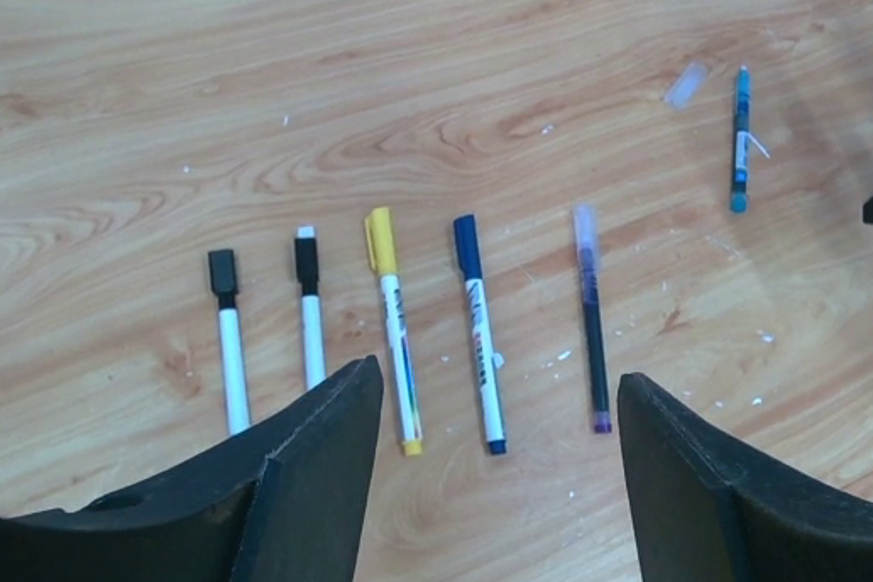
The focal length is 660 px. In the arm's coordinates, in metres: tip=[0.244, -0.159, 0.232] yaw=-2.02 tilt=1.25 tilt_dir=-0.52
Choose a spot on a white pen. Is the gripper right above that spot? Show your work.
White pen: at (467, 254)
Spot straight below the gripper: (415, 474)
Error right in the picture ≈ 0.021 m
Error up in the picture ≈ 0.123 m
Picture right, in the arm's axes = (cos(yaw), sin(yaw)) = (cos(-2.02), sin(-2.02)) = (-0.434, -0.901)
Picture up, in the arm's axes = (-sin(yaw), cos(yaw)) = (0.901, -0.434)
Move = error right · picture right + error up · picture up = 0.021 · (-0.434, -0.901) + 0.123 · (0.901, -0.434) = (0.102, -0.072) m
New position = tip + move = (0.244, -0.159) + (0.102, -0.072) = (0.346, -0.231) m
Distance to move = √(0.102² + (-0.072)²) = 0.125 m
Lined up (within 0.02 m)? 0.125 ≥ 0.02, so no
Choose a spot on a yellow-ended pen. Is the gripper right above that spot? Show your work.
Yellow-ended pen: at (378, 225)
Spot straight below the gripper: (415, 474)
Error right in the picture ≈ -0.032 m
Error up in the picture ≈ 0.136 m
Picture right, in the arm's axes = (cos(yaw), sin(yaw)) = (cos(-2.02), sin(-2.02)) = (-0.434, -0.901)
Picture up, in the arm's axes = (-sin(yaw), cos(yaw)) = (0.901, -0.434)
Move = error right · picture right + error up · picture up = -0.032 · (-0.434, -0.901) + 0.136 · (0.901, -0.434) = (0.136, -0.030) m
New position = tip + move = (0.244, -0.159) + (0.136, -0.030) = (0.380, -0.189) m
Distance to move = √(0.136² + (-0.030)²) = 0.139 m
Lined up (within 0.02 m)? 0.139 ≥ 0.02, so no
